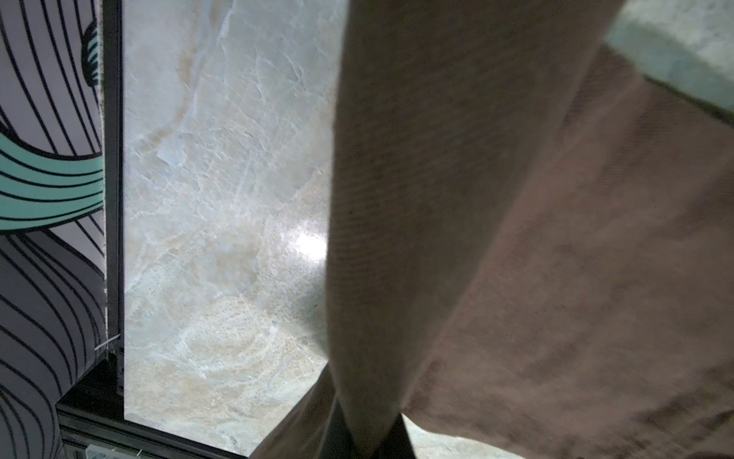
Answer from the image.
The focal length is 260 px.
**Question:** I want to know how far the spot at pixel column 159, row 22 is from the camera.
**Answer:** About 0.117 m.

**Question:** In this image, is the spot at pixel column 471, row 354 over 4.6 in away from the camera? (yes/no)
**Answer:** Yes.

